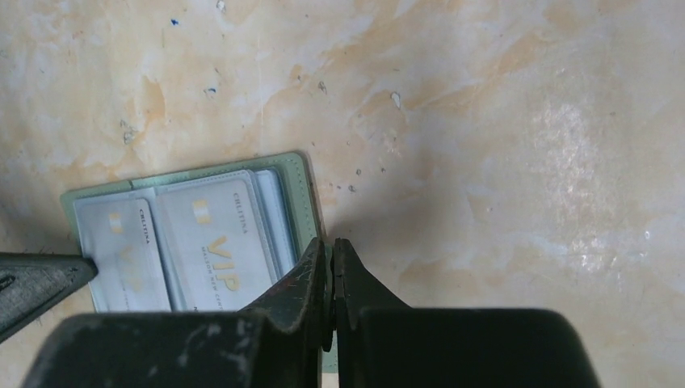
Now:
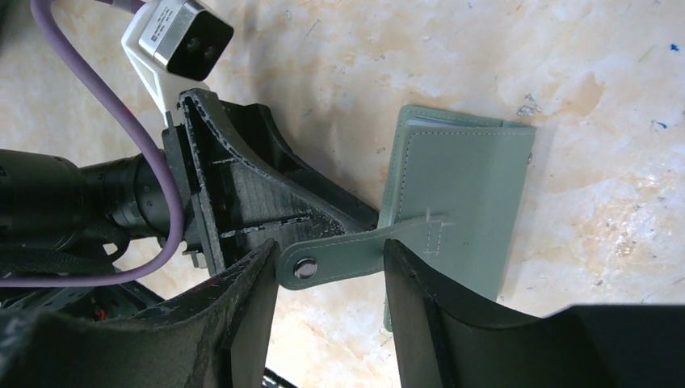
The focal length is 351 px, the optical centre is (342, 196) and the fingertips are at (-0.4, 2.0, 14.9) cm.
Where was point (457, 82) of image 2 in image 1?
[76, 141]
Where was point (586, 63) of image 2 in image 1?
[136, 70]
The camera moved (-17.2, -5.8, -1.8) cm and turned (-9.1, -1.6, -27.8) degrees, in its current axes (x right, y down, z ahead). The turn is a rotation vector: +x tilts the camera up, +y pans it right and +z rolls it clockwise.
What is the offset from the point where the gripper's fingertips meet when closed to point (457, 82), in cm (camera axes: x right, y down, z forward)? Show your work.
Same point in image 1: (76, 141)
Lens distortion: small
Without the rotation = (76, 141) rotated by (9.1, 1.6, 27.8) degrees = (146, -38)
Parallax in x = 146 − 457 = -311 px
Pixels from centre = 146 − 342 = -196 px
Depth = (focal length × move right − pixels from centre × move ahead) ÷ parallax = (351 × (-17.2) − (-196) × (-1.8)) ÷ (-311) = (-6037.2 − 352.8) ÷ (-311) = -6390 ÷ (-311) = 20.5 cm
Right of the camera = (x − centre x) × depth ÷ focal length = (457 − 342) × 20.5 ÷ 351 = 6.7 cm
Down from the camera = (y − centre y) × depth ÷ focal length = (82 − 196) × 20.5 ÷ 351 = -6.7 cm
Offset = (right, down, depth) − fingertips = (6.7, -6.7, 20.5) − (-0.4, 2.0, 14.9) = (7.1, -8.7, 5.6) cm
Between the fingers? no
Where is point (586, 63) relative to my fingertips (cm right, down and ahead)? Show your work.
Same point in image 1: (136, 70)
Lens distortion: small
Without the rotation = (136, 70) rotated by (9.1, 1.6, 27.8) degrees = (232, -82)
Parallax in x = 232 − 586 = -354 px
Pixels from centre = 232 − 342 = -110 px
Depth = (focal length × move right − pixels from centre × move ahead) ÷ parallax = (351 × (-17.2) − (-110) × (-1.8)) ÷ (-354) = (-6037.2 − 198) ÷ (-354) = -6235.2 ÷ (-354) = 17.6 cm
Right of the camera ≈ 12.4 cm
Down from the camera ≈ -6.8 cm
Offset = (right, down, depth) − fingertips = (12.4, -6.8, 17.6) − (-0.4, 2.0, 14.9) = (12.8, -8.8, 2.7) cm
Between the fingers? no
